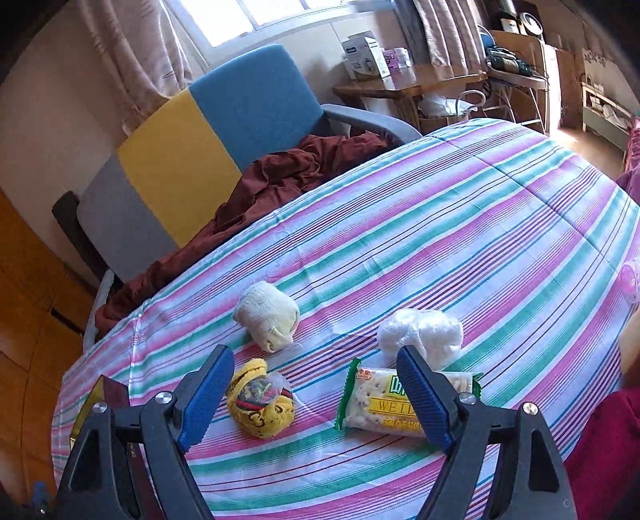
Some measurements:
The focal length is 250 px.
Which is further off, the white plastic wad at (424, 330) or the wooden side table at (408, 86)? That would be the wooden side table.
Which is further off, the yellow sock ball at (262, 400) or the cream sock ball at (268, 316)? That would be the cream sock ball.
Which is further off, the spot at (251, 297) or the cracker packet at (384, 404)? That would be the spot at (251, 297).
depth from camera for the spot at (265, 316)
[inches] Approximately 9.1 in.
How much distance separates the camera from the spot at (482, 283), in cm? Looks like 19.8 cm.
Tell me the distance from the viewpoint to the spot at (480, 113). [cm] It's about 66.6 cm away.
